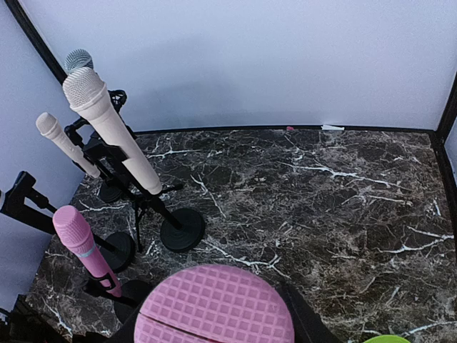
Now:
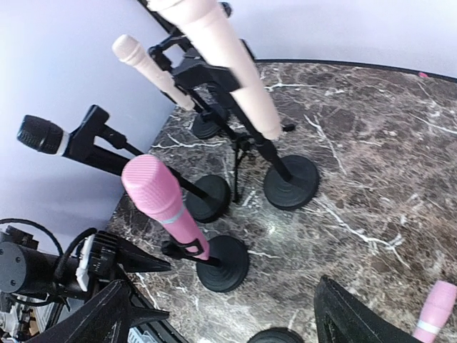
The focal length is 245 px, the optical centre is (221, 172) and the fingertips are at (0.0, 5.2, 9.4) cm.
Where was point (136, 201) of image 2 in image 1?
[61, 237]
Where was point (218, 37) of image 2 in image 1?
[112, 126]
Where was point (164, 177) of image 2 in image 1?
[80, 220]
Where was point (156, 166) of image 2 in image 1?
[74, 212]
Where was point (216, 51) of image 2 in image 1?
[110, 135]
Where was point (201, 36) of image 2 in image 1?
[100, 127]
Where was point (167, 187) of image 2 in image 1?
[83, 226]
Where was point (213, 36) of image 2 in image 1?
[108, 126]
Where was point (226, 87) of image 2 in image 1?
[118, 158]
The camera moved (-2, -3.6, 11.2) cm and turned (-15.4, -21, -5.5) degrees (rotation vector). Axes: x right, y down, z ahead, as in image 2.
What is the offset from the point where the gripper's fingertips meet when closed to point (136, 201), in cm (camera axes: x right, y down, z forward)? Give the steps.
In image 1: (61, 237)
Lens distortion: too large to triangulate
Depth ~ 20.6 cm
Right of the camera ~ -7.6 cm
Down from the camera ~ 2.6 cm
Offset = (right, down, depth) - fingertips = (-7.6, 2.6, 20.6) - (0.0, 5.2, 9.4) = (-7.6, -2.6, 11.2) cm
If I closed now, would that point be between the fingertips? no
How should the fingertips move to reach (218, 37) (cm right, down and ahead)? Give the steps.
In image 1: (112, 126)
Lens distortion: too large to triangulate
Depth ~ 16.9 cm
Right of the camera ~ -0.2 cm
Down from the camera ~ -10.3 cm
Offset = (right, down, depth) - fingertips = (-0.2, -10.3, 16.9) - (0.0, 5.2, 9.4) = (-0.2, -15.5, 7.5) cm
If I closed now, would that point be between the fingertips? no
